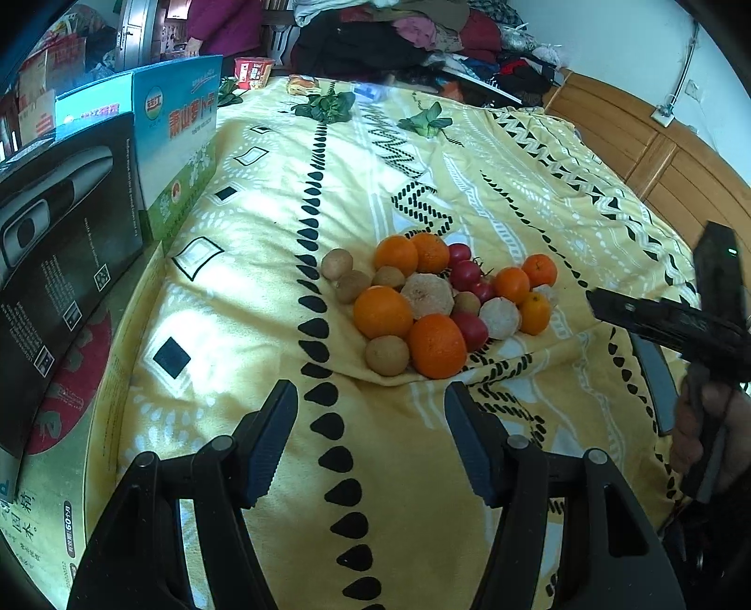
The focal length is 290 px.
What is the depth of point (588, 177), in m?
0.560
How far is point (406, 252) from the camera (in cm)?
22.8
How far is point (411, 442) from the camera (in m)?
0.145
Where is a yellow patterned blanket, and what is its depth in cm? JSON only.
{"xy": [371, 517], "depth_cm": 11.4}
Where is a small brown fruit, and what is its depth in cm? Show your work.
Position in the image: (353, 282)
Endpoints: (337, 298), (363, 273)
Apparent size = √((363 − 337)² + (298 − 273)²) = 36 px
Actual size ≈ 2.6 cm
Depth = focal length × actual size / apparent size = 290 × 2.6 / 36 = 20.9 cm
